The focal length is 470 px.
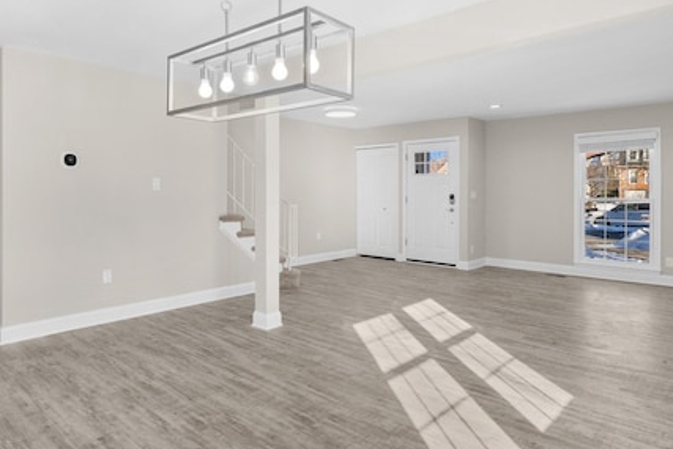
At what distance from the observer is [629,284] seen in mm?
6992

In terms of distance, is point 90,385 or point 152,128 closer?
point 90,385

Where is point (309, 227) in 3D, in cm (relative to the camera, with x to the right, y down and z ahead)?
(-50, 4, 820)

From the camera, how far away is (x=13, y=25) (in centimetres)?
318

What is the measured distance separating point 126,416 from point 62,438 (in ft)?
1.16

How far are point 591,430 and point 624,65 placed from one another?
353cm

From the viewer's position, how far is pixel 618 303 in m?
5.86

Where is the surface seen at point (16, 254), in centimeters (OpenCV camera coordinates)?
(-275, 26, 382)

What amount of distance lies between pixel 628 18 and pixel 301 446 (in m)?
2.83

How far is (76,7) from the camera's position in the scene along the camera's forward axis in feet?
9.51

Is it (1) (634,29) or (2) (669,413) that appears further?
(1) (634,29)

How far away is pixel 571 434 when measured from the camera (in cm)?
274

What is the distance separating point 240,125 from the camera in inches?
231

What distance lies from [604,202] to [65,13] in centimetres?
740

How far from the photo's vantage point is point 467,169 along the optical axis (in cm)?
786

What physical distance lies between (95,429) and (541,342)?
3.51 m

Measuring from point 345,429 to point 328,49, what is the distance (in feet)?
9.46

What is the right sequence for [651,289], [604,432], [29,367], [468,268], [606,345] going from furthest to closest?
[468,268], [651,289], [606,345], [29,367], [604,432]

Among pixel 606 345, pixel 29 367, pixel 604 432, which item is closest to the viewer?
pixel 604 432

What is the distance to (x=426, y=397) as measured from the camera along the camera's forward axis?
3132 mm

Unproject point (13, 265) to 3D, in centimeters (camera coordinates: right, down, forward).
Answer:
(-276, 35, 380)

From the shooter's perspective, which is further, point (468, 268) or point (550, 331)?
point (468, 268)

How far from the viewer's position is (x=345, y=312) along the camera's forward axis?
5.13m
